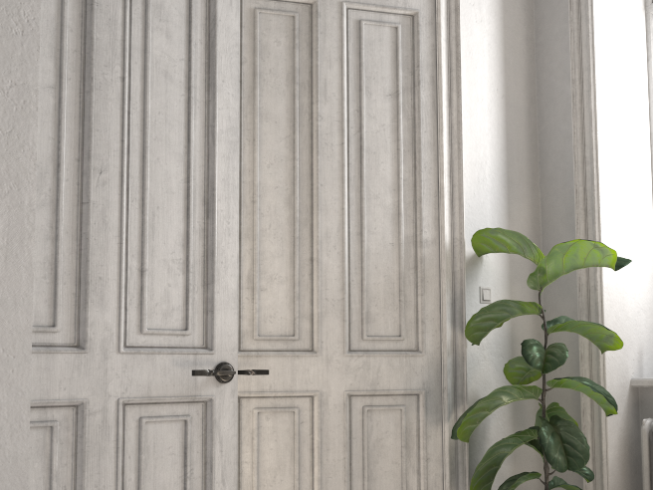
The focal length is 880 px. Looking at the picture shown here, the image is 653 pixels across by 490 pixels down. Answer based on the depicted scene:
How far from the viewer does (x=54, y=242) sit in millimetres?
3000

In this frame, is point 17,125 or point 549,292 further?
point 549,292

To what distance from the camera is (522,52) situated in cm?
457

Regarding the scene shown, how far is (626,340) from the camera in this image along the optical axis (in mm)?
4249

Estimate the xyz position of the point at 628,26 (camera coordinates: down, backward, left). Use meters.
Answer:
(-1.13, -4.55, -1.56)

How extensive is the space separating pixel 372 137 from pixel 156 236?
4.18 feet

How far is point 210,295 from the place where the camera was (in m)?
3.32

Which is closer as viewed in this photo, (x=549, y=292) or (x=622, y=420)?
(x=622, y=420)

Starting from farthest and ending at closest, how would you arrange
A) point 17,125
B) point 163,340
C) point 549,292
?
point 549,292
point 163,340
point 17,125

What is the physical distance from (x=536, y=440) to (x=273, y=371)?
1206 mm

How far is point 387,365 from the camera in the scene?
3927 mm

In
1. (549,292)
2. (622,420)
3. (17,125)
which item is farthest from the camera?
(549,292)

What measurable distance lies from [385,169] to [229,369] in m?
1.30

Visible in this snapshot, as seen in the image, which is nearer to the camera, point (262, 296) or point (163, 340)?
point (163, 340)

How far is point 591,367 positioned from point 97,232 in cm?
242

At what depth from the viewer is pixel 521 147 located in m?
4.49

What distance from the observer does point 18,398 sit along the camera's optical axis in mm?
2823

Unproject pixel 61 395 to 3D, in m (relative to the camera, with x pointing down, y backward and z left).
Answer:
(0.50, -2.93, 0.87)

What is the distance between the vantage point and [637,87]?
14.9 ft

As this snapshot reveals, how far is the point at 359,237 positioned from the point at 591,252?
1.02m

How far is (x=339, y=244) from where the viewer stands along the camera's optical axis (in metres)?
3.95

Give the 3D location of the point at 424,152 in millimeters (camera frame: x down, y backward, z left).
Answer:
(-427, -4113, -456)

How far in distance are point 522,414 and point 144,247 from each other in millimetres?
2109
